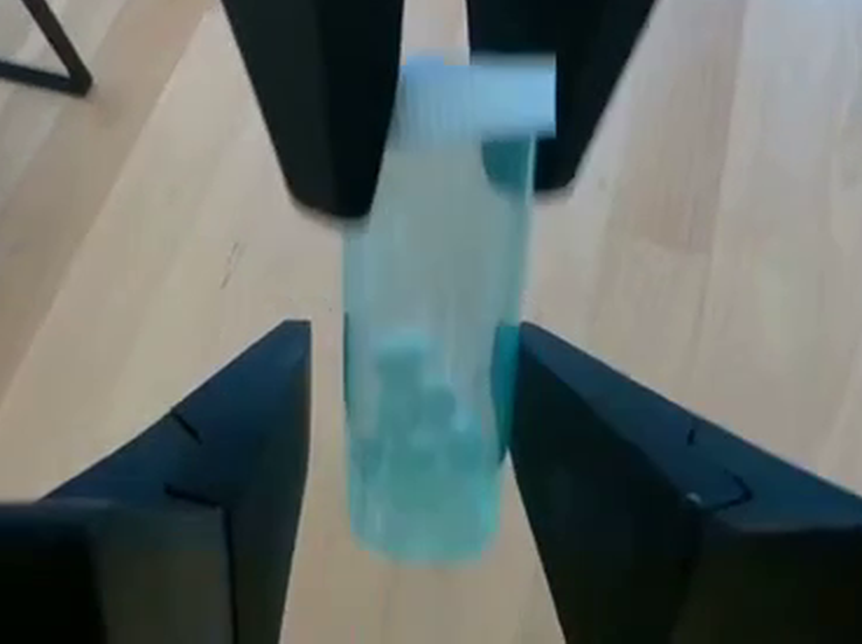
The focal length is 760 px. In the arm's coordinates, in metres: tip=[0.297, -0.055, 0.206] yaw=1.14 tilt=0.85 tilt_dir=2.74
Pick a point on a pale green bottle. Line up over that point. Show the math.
Pale green bottle: pixel (431, 379)
Where the gripper would land: (408, 363)
Offset right in the image: about 0.001 m
Offset up in the image: about -0.007 m
Image right, in the arm's axes = (cos(yaw), sin(yaw)) = (cos(1.14), sin(1.14)) = (0.418, 0.909)
Image up, in the arm's axes = (-sin(yaw), cos(yaw)) = (-0.909, 0.418)
Move = offset right * image right + offset up * image up = 0.001 * (0.418, 0.909) + (-0.007) * (-0.909, 0.418) = (0.007, -0.002) m
Target = tip + move = (0.297, -0.055) + (0.007, -0.002) = (0.304, -0.057) m
Distance to move = sqrt(0.007^2 + (-0.002)^2) = 0.007 m
Lined up before the move (within 0.02 m)? 0.007 < 0.02, so yes
